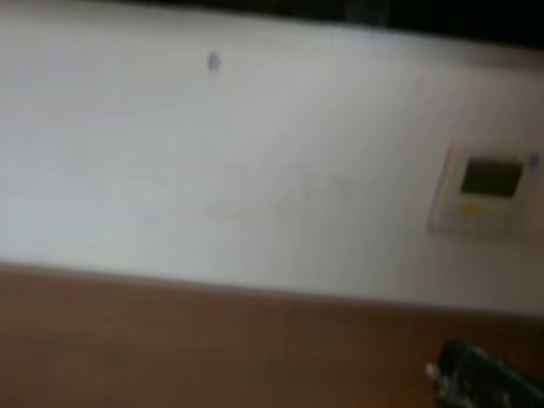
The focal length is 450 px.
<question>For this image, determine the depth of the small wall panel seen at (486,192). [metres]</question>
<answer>0.69 m.</answer>
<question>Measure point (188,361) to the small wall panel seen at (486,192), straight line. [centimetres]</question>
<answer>48 cm.</answer>
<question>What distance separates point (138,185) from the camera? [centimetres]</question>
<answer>64 cm.</answer>
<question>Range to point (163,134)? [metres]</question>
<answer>0.61 m.</answer>
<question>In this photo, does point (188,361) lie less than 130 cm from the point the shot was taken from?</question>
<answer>Yes.</answer>
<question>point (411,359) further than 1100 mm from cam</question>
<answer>No.</answer>
